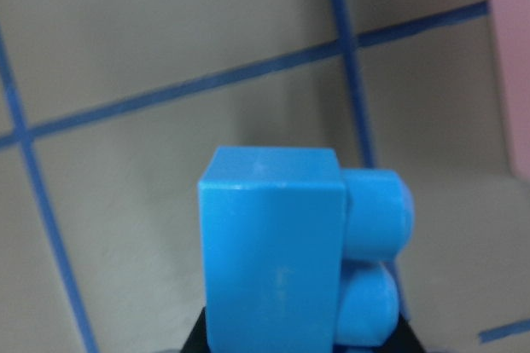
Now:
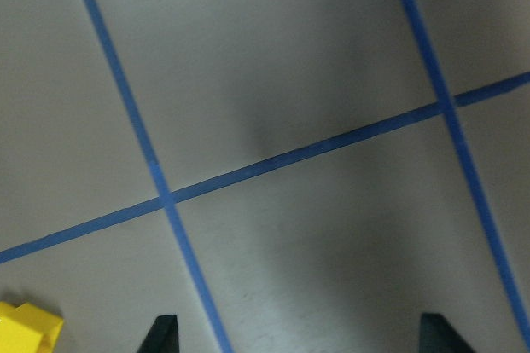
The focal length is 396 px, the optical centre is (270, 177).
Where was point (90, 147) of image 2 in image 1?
out of view
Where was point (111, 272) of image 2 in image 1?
out of view
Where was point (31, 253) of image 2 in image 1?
out of view
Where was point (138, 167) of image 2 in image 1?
out of view
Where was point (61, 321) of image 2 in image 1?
out of view
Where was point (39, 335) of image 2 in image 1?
out of view
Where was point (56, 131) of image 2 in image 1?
out of view
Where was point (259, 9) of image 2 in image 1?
out of view
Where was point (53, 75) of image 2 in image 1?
out of view
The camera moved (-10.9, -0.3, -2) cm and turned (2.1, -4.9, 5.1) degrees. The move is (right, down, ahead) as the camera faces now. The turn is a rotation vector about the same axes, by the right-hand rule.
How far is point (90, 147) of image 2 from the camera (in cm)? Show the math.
In image 1: out of view, so can't triangulate
Depth ≈ 32.7 cm
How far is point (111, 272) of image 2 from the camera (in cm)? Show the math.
In image 1: out of view, so can't triangulate
Depth ≈ 33.6 cm
